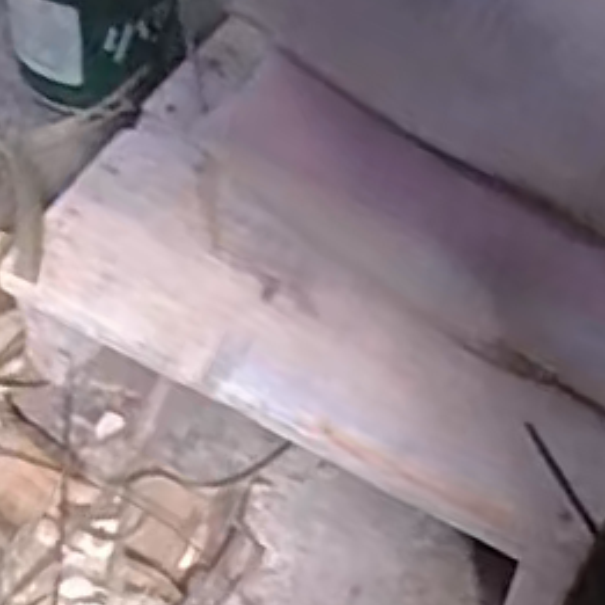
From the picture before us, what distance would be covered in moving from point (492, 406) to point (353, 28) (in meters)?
0.17

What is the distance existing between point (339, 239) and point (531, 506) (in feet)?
0.43

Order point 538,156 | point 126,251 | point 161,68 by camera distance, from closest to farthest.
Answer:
point 538,156 → point 126,251 → point 161,68

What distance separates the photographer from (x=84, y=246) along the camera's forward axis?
57.7 cm

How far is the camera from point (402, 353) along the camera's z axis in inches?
21.42

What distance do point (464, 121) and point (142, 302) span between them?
15.5 cm

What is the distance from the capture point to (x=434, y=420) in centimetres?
52.6

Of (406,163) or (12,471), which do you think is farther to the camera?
(12,471)

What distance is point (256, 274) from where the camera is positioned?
0.57m

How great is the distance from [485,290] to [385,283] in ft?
0.14

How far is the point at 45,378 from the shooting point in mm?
628

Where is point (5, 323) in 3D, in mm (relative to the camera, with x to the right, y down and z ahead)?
(-148, 10, 637)

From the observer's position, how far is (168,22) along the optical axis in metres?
0.67

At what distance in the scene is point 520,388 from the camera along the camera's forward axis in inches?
21.07

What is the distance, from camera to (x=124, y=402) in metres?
0.63

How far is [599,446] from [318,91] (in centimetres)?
18.4

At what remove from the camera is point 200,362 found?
55.0 cm

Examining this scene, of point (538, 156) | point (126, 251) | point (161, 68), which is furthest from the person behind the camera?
point (161, 68)

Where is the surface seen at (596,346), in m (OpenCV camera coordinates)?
(0.115, 0.017, 0.525)

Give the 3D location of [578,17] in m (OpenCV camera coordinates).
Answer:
(0.119, -0.124, 0.584)

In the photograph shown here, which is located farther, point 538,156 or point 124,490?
point 124,490

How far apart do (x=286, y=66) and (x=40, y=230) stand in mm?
133

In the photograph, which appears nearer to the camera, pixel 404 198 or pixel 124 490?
pixel 404 198
